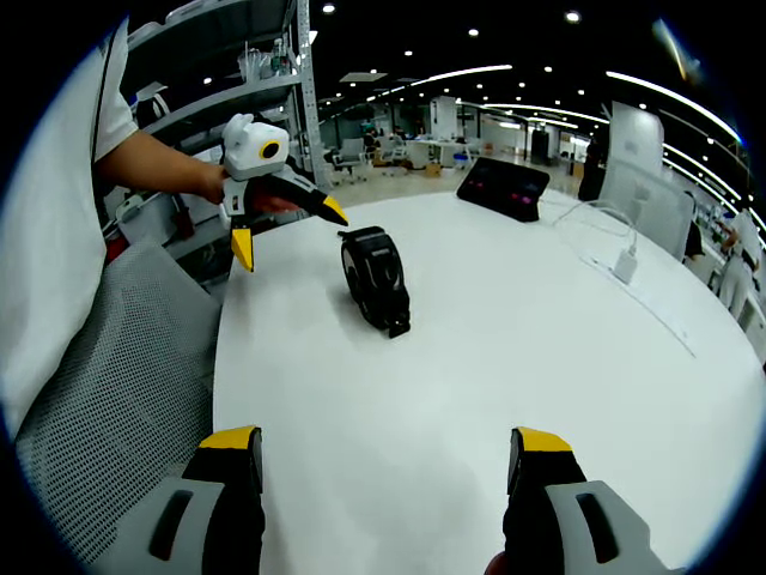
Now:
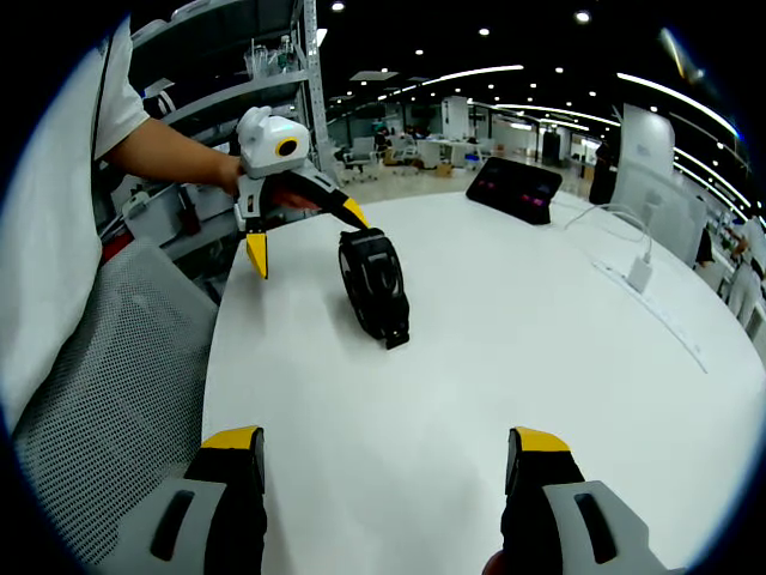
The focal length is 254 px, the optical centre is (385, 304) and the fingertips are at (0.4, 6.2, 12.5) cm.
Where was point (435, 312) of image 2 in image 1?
[433, 304]
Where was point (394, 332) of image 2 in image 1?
[396, 322]
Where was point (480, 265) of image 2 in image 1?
[473, 260]
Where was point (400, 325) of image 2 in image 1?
[401, 315]
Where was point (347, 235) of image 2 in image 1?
[348, 234]
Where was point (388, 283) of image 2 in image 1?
[391, 276]
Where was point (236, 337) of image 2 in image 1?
[242, 332]
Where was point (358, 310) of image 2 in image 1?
[361, 303]
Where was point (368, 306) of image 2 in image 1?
[370, 298]
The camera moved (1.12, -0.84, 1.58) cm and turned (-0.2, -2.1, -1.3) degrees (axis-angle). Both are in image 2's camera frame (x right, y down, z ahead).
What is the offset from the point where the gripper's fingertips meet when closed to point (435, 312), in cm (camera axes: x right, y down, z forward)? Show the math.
Match in image 1: (433, 304)
Lens distortion: small
Without the rotation = (433, 304) rotated by (0.2, 2.1, 1.3) degrees = (443, 304)
Parallax in x = 443 - 435 = 8 px, too small to triangulate
Depth by eye: about 26.4 cm
Right of the camera = (x - centre x) * depth / focal length = (435 - 385) * 26.4 / 254 = 5.2 cm
Down from the camera = (y - centre y) * depth / focal length = (312 - 304) * 26.4 / 254 = 0.8 cm
From the fingertips = (right, down, depth) - fingertips = (5.2, 0.8, 26.4) - (0.4, 6.2, 12.5) = (4.8, -5.4, 13.9) cm
Between the fingers? no
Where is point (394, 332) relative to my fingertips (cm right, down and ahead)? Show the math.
Match in image 1: (396, 322)
Lens distortion: small
Without the rotation = (396, 322) rotated by (0.2, 2.1, 1.3) degrees = (405, 321)
Parallax in x = 405 - 394 = 11 px
Pixels from centre = 405 - 385 = 20 px
Depth = (focal length * move right - pixels from centre * move ahead) / parallax = (254 * 1.12 - 20 * 1.58) / 11 = (284.48 - 31.6) / 11 = 252.88 / 11 = 23.0 cm
Right of the camera = (x - centre x) * depth / focal length = (394 - 385) * 23.0 / 254 = 0.8 cm
Down from the camera = (y - centre y) * depth / focal length = (332 - 304) * 23.0 / 254 = 2.5 cm
From the fingertips = (right, down, depth) - fingertips = (0.8, 2.5, 23.0) - (0.4, 6.2, 12.5) = (0.4, -3.7, 10.5) cm
Between the fingers? no
